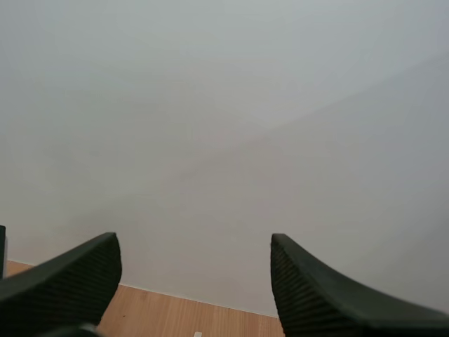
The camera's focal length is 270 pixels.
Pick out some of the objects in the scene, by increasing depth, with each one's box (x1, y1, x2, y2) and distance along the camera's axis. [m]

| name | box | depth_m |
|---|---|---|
| black object | [271, 234, 449, 337] | 0.071 |
| black object | [0, 233, 121, 337] | 0.083 |

